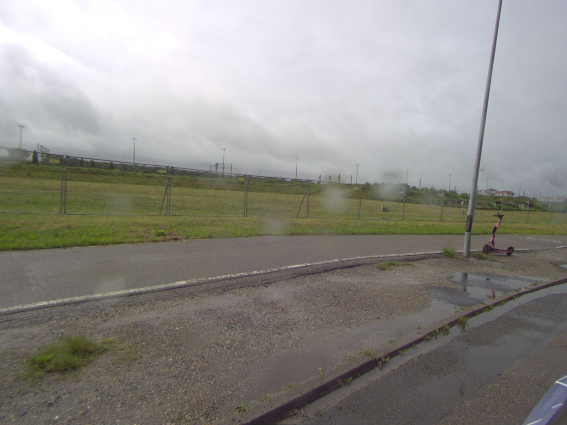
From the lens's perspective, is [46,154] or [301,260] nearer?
[301,260]

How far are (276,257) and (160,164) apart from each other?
322 inches

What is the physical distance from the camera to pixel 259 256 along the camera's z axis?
697cm

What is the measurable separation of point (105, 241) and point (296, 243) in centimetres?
420

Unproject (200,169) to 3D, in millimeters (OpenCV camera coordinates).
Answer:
(-3378, -1693, 14393)

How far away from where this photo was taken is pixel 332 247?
28.4 ft

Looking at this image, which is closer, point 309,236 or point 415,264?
point 415,264

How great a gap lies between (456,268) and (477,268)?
0.68 metres

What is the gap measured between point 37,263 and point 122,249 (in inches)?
59.3

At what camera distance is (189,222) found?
10.5m

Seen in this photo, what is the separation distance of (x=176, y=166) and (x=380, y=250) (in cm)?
863

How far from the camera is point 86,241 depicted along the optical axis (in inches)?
270

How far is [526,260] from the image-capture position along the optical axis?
9.68 meters

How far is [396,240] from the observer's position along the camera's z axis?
10934 millimetres

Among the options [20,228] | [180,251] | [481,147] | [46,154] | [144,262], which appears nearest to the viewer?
[144,262]

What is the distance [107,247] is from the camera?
6.77 meters

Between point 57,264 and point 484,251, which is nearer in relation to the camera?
point 57,264

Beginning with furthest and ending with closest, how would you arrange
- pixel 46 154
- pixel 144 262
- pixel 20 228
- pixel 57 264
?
pixel 46 154, pixel 20 228, pixel 144 262, pixel 57 264

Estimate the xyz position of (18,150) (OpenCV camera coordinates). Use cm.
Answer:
(-790, -178, 1049)

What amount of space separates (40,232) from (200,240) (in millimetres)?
3362

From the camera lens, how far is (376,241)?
10294mm

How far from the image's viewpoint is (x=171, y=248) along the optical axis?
23.0 ft

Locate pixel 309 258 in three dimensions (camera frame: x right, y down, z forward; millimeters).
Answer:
(534, 896, 7157)
